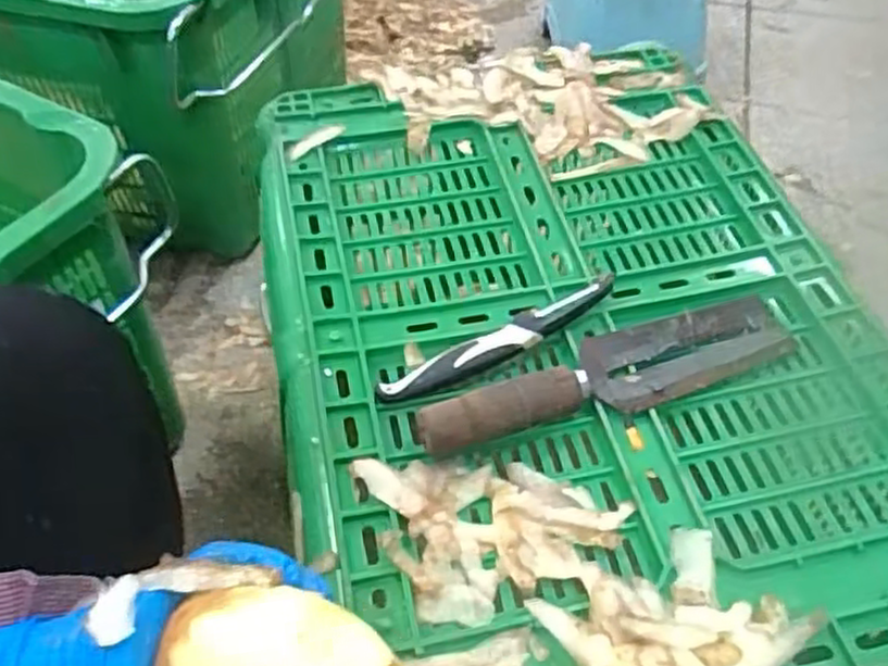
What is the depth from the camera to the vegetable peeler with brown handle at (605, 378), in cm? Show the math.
Edges: (414, 426), (787, 329)
Real size across the view ≈ 24.0 cm
Size in pixels = sqrt((787 - 414)^2 + (426 - 329)^2) = 385 px
Focal length ≈ 810 px
Distance = focal length * real size / size in pixels = 810 * 24.0 / 385 = 50.5 cm
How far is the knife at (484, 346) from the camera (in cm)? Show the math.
Edges: (378, 401), (612, 285)
Real size across the view ≈ 16.8 cm
Size in pixels = sqrt((612 - 378)^2 + (401 - 285)^2) = 261 px
Distance = focal length * real size / size in pixels = 810 * 16.8 / 261 = 52.1 cm
